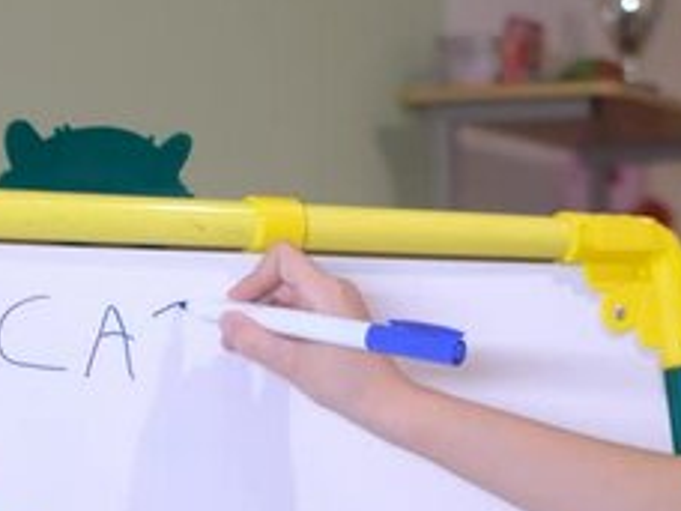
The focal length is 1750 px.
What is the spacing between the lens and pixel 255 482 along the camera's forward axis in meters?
1.01

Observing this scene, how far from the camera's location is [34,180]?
3.52 ft

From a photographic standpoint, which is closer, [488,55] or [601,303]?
[601,303]

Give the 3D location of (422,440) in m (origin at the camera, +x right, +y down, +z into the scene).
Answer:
(0.05, 0.10, 0.99)

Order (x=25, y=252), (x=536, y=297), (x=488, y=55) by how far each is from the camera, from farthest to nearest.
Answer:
(x=488, y=55) → (x=536, y=297) → (x=25, y=252)

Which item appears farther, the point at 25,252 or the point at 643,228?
the point at 643,228

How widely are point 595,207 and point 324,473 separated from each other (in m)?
2.12

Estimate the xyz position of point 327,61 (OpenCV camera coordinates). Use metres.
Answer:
(-0.02, -0.27, 2.47)

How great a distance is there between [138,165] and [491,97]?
1506 millimetres

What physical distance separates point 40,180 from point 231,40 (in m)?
1.21

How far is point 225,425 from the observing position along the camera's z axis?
1.01 metres

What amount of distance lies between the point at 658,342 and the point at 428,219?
0.21m

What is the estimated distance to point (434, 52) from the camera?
277 centimetres

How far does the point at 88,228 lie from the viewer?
100 centimetres

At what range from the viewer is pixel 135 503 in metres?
0.98

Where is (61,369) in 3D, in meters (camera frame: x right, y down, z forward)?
(-0.15, 0.06, 0.97)

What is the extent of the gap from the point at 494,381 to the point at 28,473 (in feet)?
1.04

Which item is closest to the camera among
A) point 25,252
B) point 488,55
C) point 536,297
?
point 25,252

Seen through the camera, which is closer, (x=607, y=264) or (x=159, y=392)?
(x=159, y=392)

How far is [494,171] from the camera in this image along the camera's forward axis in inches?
115

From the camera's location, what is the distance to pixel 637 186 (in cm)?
326

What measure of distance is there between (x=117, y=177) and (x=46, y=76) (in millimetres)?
944

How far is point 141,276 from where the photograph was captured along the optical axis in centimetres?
101
